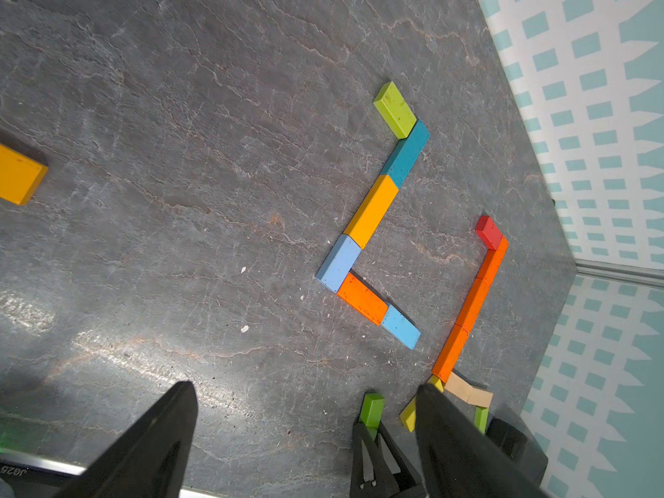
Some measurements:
For this frame, decide whether the end effector is aligned with the yellow block at (364, 222) to within 0.039 m. Answer: no
How far must the end effector move forward until its tips are level with the yellow block at (364, 222) in m? Answer: Depth-wise, along the approach, the yellow block at (364, 222) lies in front of the fingers by 0.250 m.
Distance from the end of the fingers to the light-blue block at (345, 251), please. [m] Answer: The light-blue block at (345, 251) is located 0.243 m from the end effector's fingertips.
